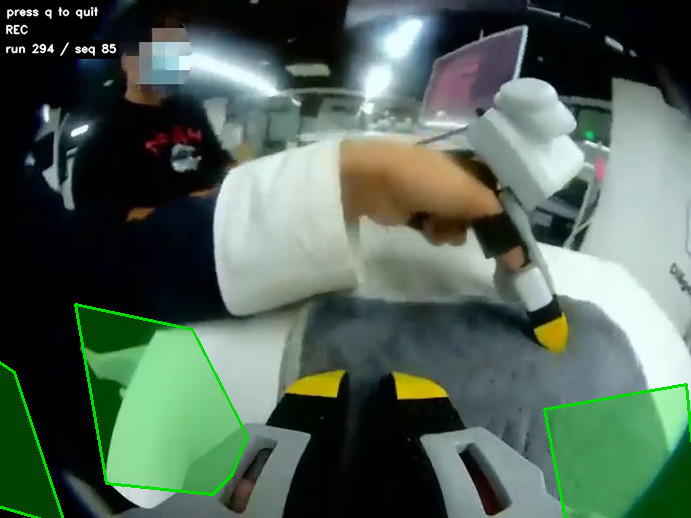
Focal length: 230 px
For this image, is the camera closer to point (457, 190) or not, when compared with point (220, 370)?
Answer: No.
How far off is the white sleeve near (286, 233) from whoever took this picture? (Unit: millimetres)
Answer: 127
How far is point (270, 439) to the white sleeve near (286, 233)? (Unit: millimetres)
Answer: 106
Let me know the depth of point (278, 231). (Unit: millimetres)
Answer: 127
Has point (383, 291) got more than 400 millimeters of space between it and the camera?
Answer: No.
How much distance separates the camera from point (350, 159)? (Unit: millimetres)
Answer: 139
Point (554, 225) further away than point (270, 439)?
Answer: Yes.
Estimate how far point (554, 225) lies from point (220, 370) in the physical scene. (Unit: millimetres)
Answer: 2572
